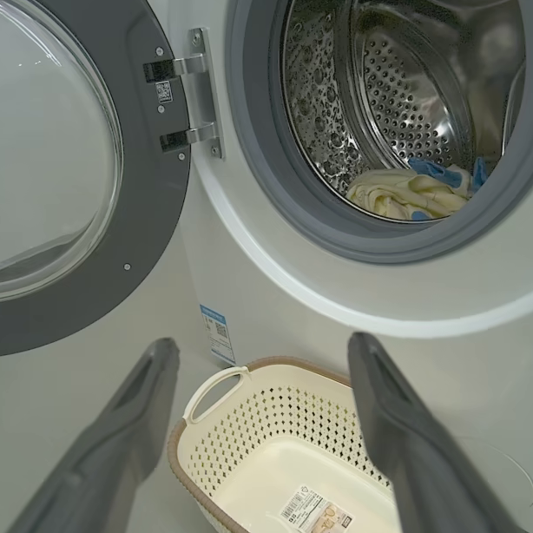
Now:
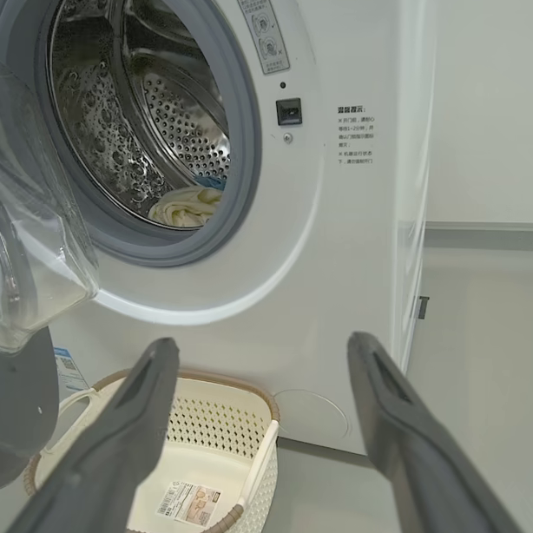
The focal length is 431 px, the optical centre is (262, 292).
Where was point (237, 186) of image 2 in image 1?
[502, 186]
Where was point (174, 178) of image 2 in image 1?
[370, 155]
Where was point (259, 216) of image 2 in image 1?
[516, 230]
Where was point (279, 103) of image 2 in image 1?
out of view
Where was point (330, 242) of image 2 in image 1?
out of view
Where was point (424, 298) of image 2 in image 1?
out of view
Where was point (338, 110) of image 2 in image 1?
out of view
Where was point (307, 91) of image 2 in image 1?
out of view
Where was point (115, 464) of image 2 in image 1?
on the gripper
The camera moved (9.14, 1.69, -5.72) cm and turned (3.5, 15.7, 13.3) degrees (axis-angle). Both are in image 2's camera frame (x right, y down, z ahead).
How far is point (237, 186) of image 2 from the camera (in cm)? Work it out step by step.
In image 1: (502, 186)
Lens distortion: small
With the camera's turn undone = (502, 186) rotated by (-3.5, -15.7, -13.3) degrees = (340, 188)
Disparity in x = 340 − 237 = 103 px
Pixels from centre = 340 − 262 = 78 px
Depth = (focal length × move right − pixels from centre × move ahead) ÷ disparity = (431 × 9.14 − 78 × (-5.72)) ÷ 103 = (3939.34 − (-446.16)) ÷ 103 = 4385.5 ÷ 103 = 42.6 cm
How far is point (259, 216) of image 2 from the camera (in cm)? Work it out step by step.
In image 1: (516, 230)
Lens distortion: small
With the camera's turn undone = (516, 230) rotated by (-3.5, -15.7, -13.3) degrees = (360, 224)
Disparity in x = 360 − 259 = 101 px
Pixels from centre = 360 − 262 = 98 px
Depth = (focal length × move right − pixels from centre × move ahead) ÷ disparity = (431 × 9.14 − 98 × (-5.72)) ÷ 101 = (3939.34 − (-560.56)) ÷ 101 = 4499.9 ÷ 101 = 44.6 cm
